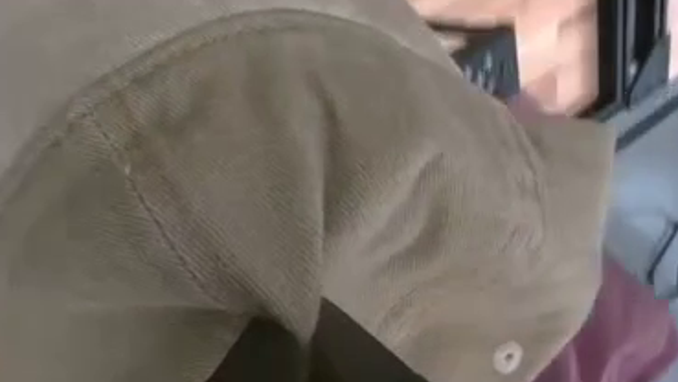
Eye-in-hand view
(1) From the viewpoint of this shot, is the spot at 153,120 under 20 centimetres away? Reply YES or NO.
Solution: YES
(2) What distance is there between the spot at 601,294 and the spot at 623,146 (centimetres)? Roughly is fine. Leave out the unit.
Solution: 231
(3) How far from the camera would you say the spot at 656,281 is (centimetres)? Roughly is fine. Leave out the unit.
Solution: 295
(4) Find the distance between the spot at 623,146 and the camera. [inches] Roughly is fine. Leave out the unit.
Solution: 97
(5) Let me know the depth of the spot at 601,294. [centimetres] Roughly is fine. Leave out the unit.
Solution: 34
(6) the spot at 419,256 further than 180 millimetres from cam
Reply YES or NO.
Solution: NO
